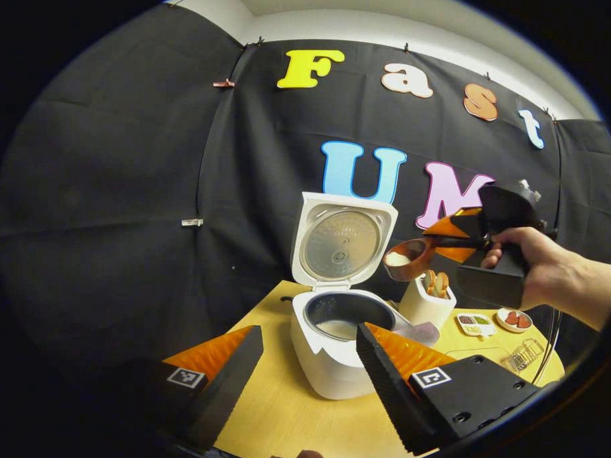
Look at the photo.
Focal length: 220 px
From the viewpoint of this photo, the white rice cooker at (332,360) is 25.0 cm away.
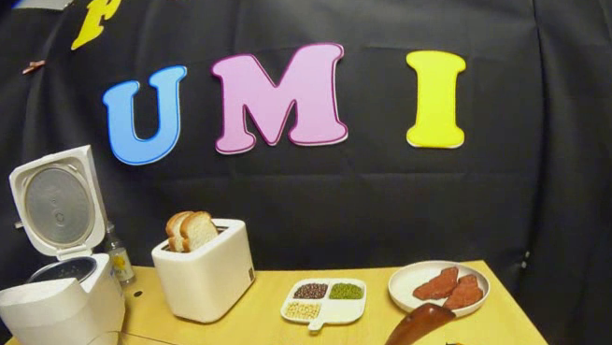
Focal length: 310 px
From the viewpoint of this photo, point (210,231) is 58.7 cm away.
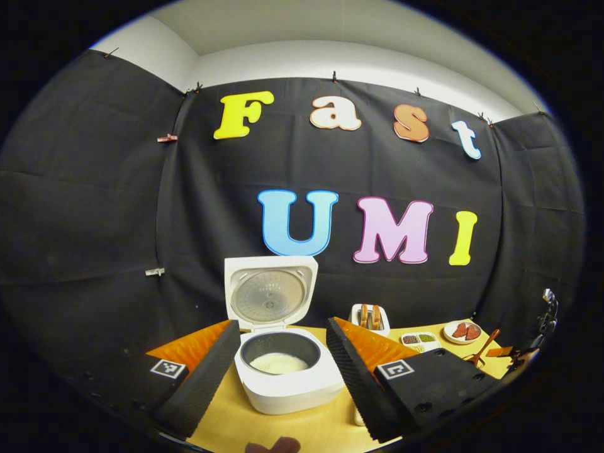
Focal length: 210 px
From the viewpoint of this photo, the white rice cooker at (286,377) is 30.8 cm away.
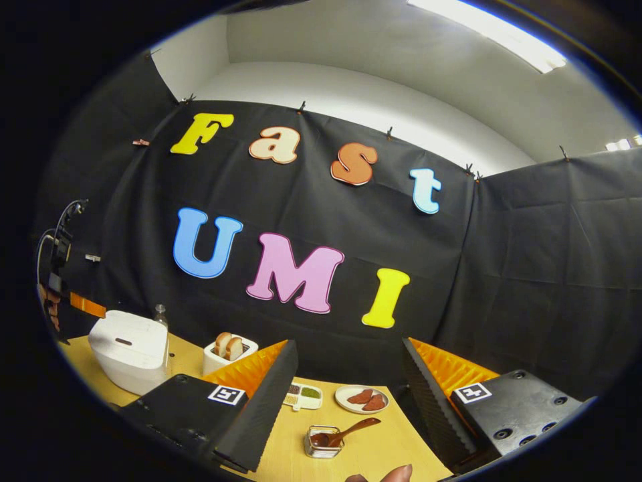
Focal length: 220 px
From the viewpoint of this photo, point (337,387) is 65.9 cm away.
